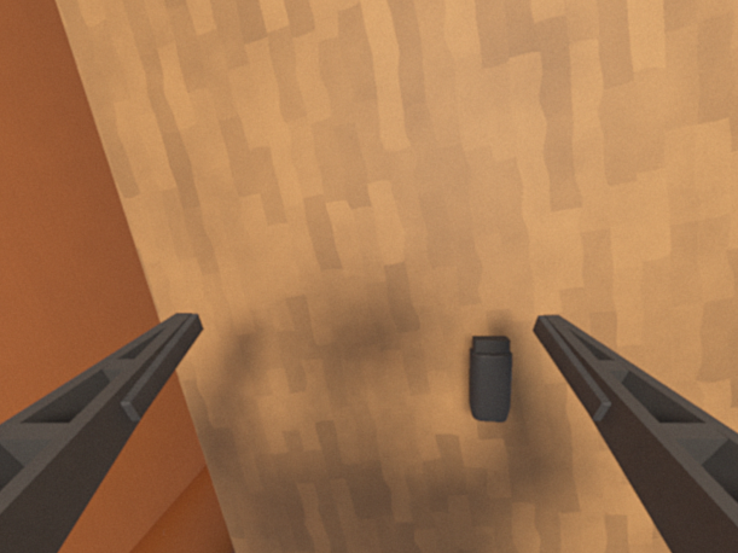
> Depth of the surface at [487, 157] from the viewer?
5.2 in
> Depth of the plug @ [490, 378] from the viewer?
5.4 in
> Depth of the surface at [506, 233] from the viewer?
5.4 in
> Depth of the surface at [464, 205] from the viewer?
5.4 in
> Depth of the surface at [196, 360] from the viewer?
7.0 in
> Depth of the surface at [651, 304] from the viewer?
5.2 in
